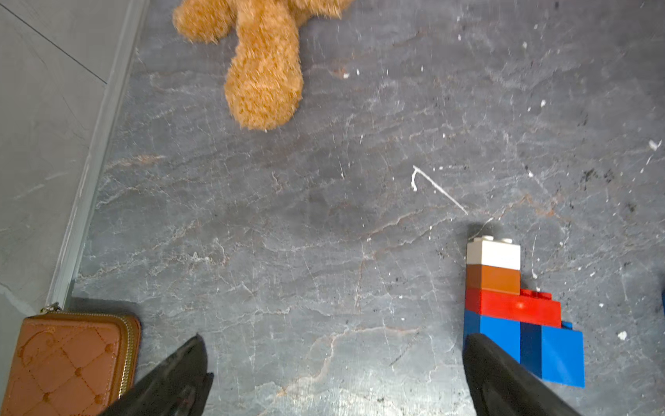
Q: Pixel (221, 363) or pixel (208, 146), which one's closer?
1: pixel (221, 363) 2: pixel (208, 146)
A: 1
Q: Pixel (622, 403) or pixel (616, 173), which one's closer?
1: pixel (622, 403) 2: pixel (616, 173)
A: 1
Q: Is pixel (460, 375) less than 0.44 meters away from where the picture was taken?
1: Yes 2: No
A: 1
